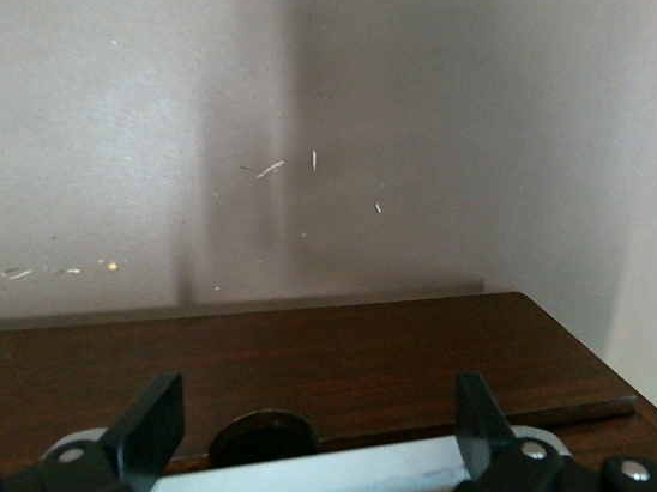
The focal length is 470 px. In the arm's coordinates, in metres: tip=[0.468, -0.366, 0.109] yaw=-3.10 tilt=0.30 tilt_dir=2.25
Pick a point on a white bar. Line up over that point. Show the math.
White bar: pixel (357, 469)
Where the gripper would land: (319, 385)
Error right in the image ≈ 0.006 m
Error up in the image ≈ 0.000 m
Image right, in the arm's axes = (cos(yaw), sin(yaw)) = (cos(-3.10), sin(-3.10)) = (-0.999, -0.042)
Image up, in the arm's axes = (-sin(yaw), cos(yaw)) = (0.042, -0.999)
Move = error right × image right + error up × image up = 0.006 × (-0.999, -0.042) + 0.000 × (0.042, -0.999) = (-0.006, 0.000) m
Target = tip + move = (0.468, -0.366) + (-0.006, 0.000) = (0.462, -0.366) m
Distance to move = √((-0.006)² + 0.000²) = 0.006 m
Lined up before the move (within 0.02 m)? 0.006 < 0.02, so yes
